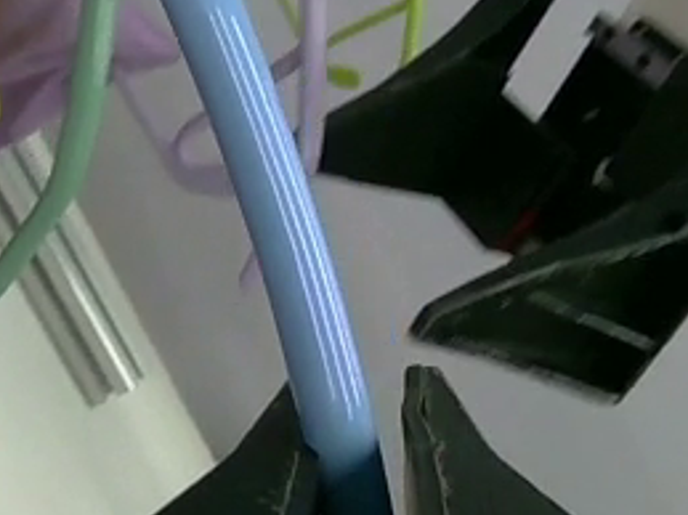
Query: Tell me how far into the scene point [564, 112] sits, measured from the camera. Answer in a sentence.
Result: The distance between the lens and point [564, 112] is 386 mm.
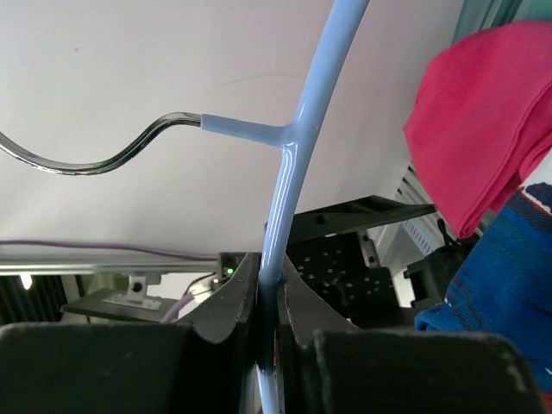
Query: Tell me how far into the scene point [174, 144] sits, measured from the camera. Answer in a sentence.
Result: The distance between the lens and point [174, 144] is 607 mm.
